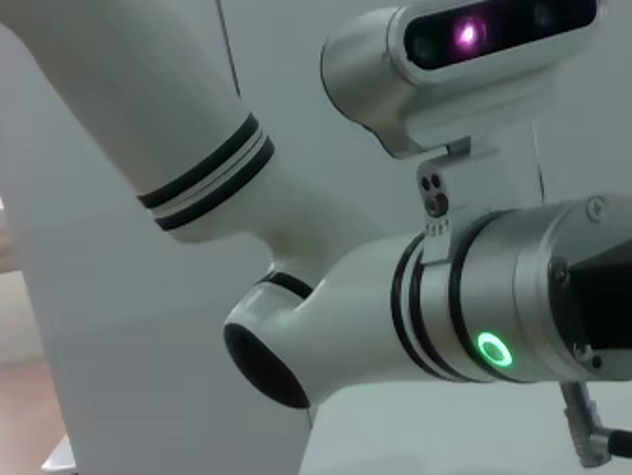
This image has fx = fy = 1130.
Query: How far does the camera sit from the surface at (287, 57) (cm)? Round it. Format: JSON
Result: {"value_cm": 123}
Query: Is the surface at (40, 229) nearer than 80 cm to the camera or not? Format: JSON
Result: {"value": false}
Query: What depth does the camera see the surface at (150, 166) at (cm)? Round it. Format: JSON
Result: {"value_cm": 47}
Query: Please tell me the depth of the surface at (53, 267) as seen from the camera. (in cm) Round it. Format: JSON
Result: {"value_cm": 139}
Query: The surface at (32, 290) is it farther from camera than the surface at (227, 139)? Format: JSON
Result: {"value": true}
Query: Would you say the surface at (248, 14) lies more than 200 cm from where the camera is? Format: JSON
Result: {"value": false}
